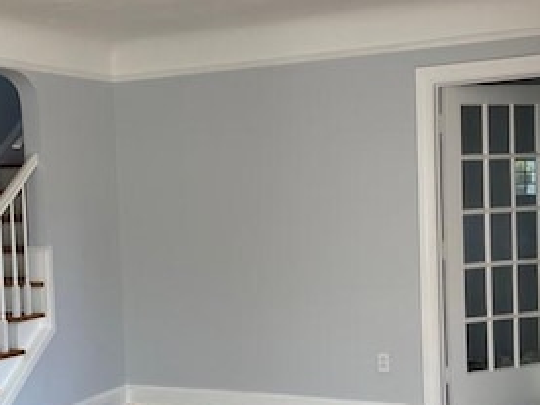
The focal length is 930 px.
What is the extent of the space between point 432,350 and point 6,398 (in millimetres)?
2387

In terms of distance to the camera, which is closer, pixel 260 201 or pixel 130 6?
pixel 130 6

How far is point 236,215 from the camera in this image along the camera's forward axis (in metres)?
5.78

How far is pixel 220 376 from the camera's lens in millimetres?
5847

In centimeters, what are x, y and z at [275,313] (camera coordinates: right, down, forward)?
(3, 68, 569)

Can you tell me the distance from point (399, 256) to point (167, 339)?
1618 millimetres

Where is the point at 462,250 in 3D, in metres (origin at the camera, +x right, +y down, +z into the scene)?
(1.09, 0.28, 5.45)

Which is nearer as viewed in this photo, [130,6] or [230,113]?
[130,6]

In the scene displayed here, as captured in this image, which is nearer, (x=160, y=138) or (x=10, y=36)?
(x=10, y=36)

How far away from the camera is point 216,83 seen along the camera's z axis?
5.79 metres

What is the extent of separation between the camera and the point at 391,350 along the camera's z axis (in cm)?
542

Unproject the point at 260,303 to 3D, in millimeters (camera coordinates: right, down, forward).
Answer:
(-64, 624, 5737)

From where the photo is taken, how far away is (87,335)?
5.68 meters

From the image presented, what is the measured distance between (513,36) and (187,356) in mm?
2717

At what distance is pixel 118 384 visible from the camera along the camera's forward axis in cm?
599

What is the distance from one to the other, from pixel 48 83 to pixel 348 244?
78.7 inches

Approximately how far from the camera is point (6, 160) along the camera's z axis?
6471mm

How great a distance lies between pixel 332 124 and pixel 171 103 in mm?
1069

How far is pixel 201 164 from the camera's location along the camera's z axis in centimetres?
585

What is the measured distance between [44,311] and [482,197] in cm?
262

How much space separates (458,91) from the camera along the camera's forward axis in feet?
17.8
